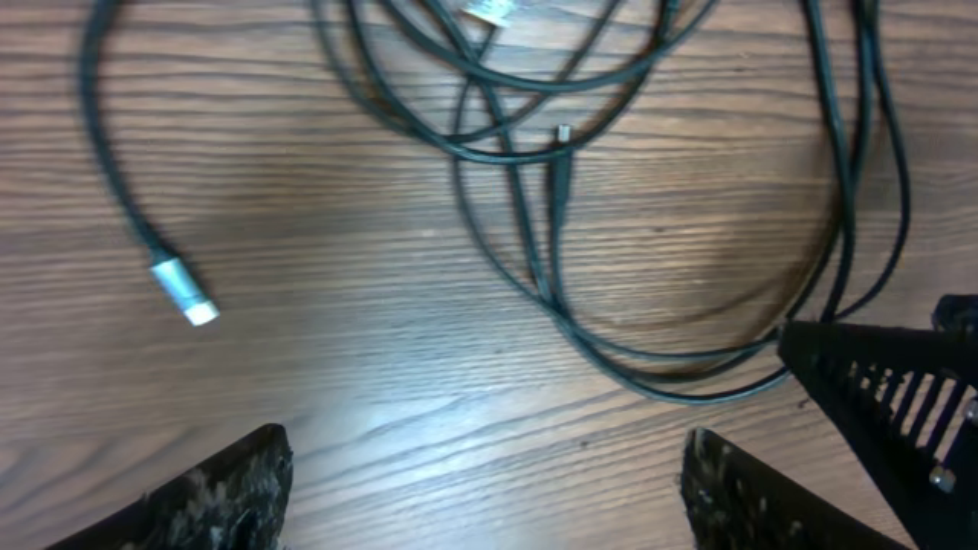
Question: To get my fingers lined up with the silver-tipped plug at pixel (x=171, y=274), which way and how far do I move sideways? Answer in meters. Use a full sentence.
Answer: Measured left/right from the fingertips, the silver-tipped plug at pixel (x=171, y=274) sits 0.119 m to the left.

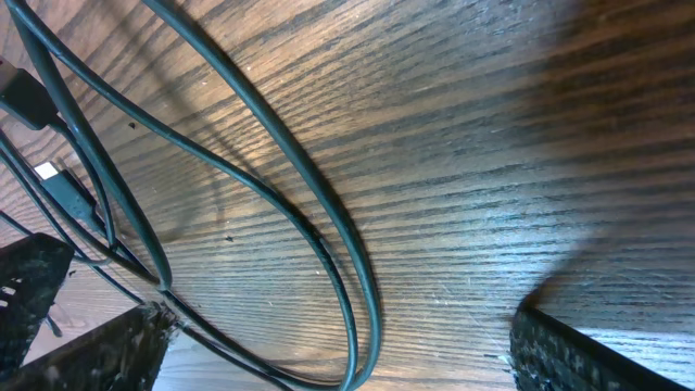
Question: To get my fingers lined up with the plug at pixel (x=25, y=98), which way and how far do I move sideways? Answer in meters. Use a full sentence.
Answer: Measured left/right from the fingertips, the plug at pixel (x=25, y=98) sits 0.119 m to the left.

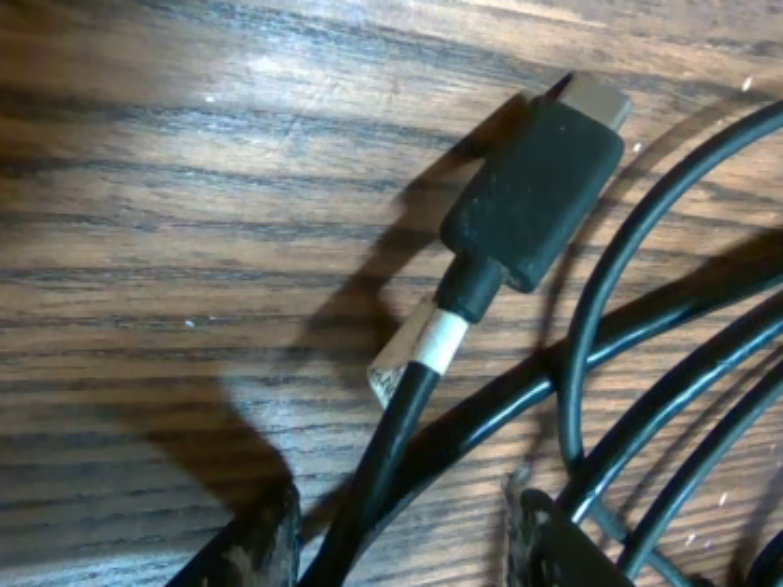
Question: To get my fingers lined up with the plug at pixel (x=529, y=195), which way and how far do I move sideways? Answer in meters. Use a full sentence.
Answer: Measured left/right from the fingertips, the plug at pixel (x=529, y=195) sits 0.014 m to the right.

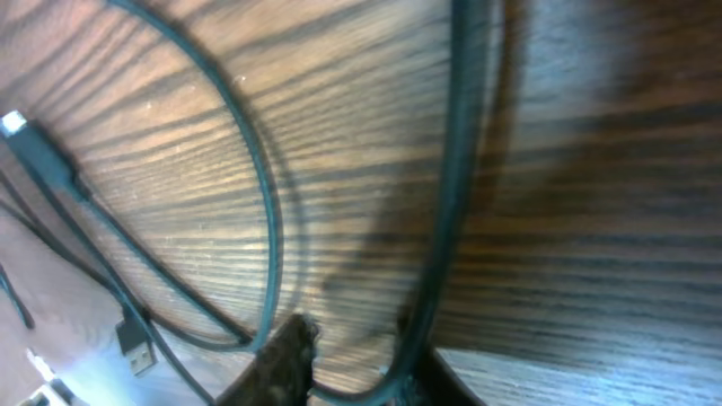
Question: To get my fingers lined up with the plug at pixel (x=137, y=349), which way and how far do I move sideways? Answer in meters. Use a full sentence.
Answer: Measured left/right from the fingertips, the plug at pixel (x=137, y=349) sits 0.131 m to the left.

